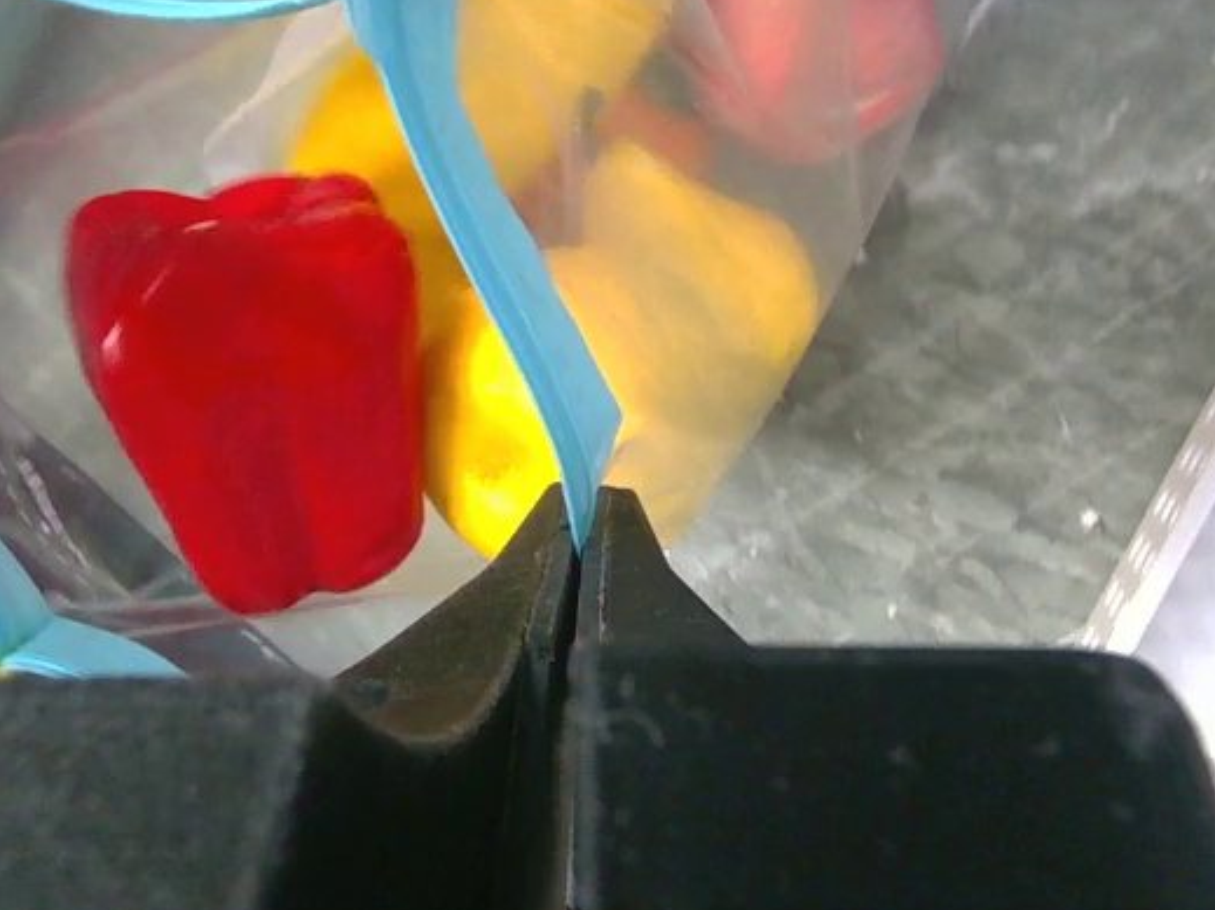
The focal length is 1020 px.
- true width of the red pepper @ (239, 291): 56 millimetres
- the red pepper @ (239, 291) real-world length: 87 millimetres
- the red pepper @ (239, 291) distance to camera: 184 millimetres
